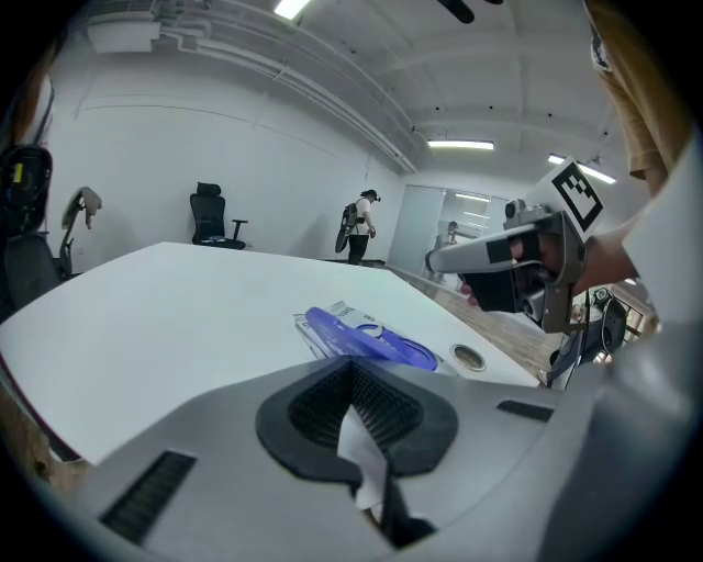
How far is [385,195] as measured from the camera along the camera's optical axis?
12.761 feet

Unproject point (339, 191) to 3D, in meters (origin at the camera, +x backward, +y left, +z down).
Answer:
(-2.968, 0.183, -1.656)

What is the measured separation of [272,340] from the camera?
0.187 metres

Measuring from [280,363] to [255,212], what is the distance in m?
2.567

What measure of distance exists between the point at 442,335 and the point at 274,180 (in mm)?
2708

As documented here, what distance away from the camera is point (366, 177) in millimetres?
3267

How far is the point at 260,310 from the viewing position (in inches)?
9.44

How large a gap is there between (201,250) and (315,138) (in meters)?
2.833

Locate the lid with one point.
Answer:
[337,329]

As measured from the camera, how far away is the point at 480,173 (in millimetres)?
2779

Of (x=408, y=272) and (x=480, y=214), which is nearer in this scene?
(x=480, y=214)

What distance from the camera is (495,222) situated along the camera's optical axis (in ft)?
8.998

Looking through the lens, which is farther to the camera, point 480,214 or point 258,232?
point 480,214

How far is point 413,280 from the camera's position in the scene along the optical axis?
383.5 centimetres

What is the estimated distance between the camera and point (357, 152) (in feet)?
9.391

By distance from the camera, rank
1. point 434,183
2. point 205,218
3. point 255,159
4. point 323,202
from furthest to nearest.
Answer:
point 434,183
point 323,202
point 255,159
point 205,218

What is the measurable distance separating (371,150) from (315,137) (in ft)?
4.686

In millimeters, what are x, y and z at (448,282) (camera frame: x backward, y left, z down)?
(-3595, -2353, 120)
